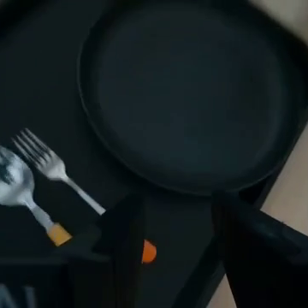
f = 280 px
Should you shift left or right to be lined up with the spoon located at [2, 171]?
Left.
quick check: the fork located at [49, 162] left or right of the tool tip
Left.
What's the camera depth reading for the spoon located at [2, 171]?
25.5 centimetres.
